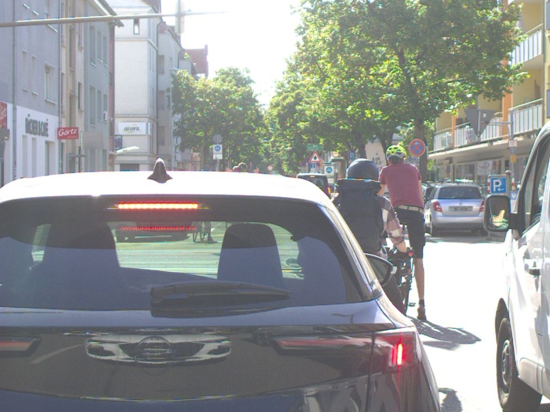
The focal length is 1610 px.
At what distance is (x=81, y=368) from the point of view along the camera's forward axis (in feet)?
14.8

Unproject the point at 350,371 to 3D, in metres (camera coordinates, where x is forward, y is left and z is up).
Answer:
(4.57, -0.21, -0.47)

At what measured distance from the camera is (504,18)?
59.7m

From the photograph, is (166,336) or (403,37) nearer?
(166,336)

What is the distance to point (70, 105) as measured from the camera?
6202 centimetres

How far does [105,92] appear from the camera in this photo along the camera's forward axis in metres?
76.9

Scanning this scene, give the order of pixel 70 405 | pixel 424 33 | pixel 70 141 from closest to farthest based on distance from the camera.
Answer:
pixel 70 405, pixel 424 33, pixel 70 141

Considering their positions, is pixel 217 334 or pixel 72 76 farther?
pixel 72 76

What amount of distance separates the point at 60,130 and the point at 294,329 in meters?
55.8

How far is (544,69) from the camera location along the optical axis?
68.1m

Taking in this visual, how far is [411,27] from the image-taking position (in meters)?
53.4

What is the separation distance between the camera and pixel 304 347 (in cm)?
468

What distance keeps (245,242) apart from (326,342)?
552 millimetres

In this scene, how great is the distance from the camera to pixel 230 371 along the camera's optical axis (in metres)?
4.48

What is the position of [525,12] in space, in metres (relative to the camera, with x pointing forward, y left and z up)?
(57.29, -8.94, 6.87)

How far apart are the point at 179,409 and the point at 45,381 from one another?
15.3 inches

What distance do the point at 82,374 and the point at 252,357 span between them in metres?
0.48

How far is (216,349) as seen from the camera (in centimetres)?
455

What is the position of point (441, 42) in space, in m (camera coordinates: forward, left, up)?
(52.20, -5.40, 5.27)

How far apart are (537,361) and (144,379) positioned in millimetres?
5495

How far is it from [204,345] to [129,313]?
9.2 inches

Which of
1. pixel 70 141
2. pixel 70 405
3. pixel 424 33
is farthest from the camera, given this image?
pixel 70 141
